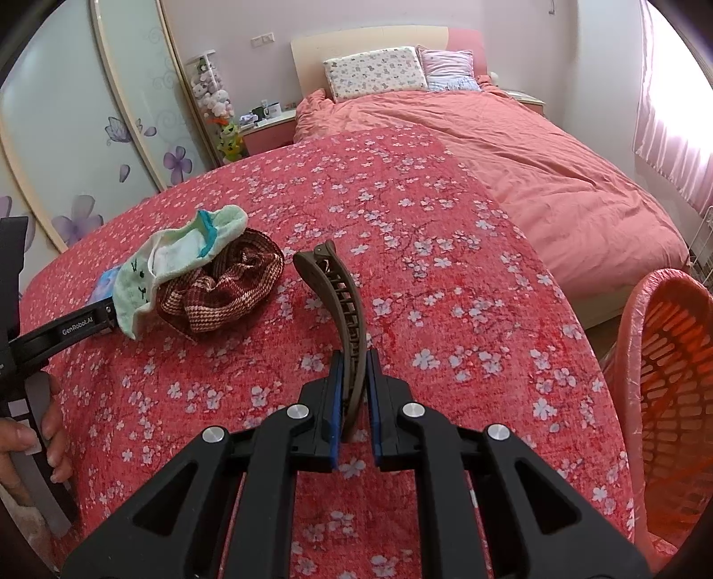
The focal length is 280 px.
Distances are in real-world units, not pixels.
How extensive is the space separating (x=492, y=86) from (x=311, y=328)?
2.314m

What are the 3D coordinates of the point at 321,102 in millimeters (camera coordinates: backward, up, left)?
(-1435, 1182, 217)

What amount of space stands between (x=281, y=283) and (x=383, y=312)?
6.9 centimetres

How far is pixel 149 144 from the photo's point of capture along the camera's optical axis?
110.3 centimetres

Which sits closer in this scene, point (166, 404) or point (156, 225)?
point (166, 404)

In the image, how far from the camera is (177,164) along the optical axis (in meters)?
1.410

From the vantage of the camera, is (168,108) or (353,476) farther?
(168,108)

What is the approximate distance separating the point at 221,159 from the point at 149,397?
7.641 feet

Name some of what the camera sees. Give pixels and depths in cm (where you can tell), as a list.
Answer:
- pink cover [512,146]: 83.5 cm
- brown hair clip [338,294]: 12.2 cm
- orange plastic basket [669,400]
- brown plaid scrunchie [223,284]: 14.1 cm

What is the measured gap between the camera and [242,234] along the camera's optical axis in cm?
16.1

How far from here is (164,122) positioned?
1218 mm

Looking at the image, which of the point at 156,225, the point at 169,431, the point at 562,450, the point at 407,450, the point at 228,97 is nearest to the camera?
the point at 407,450

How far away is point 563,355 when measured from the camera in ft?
0.371

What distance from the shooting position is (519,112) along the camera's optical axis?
112.1cm

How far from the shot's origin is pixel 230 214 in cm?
15.8

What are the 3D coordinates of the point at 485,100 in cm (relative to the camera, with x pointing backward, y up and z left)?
(-127.2, 118.2, -80.2)

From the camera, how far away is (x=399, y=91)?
1475 mm

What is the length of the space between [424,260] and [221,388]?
0.468 ft
